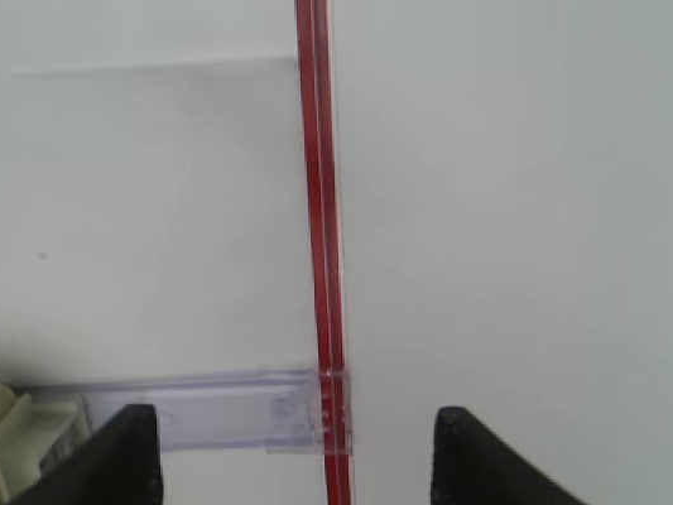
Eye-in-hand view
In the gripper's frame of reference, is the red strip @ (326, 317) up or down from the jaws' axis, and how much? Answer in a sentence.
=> The up/down offset of the red strip @ (326, 317) from the tool axis, in gripper coordinates, is 28mm down.
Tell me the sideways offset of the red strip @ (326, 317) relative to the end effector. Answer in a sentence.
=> Measured left/right from the fingertips, the red strip @ (326, 317) sits 12mm right.
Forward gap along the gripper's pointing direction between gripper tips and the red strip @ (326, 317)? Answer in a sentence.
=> The red strip @ (326, 317) lies ahead of the gripper tips, along the gripper axis, by 124mm.
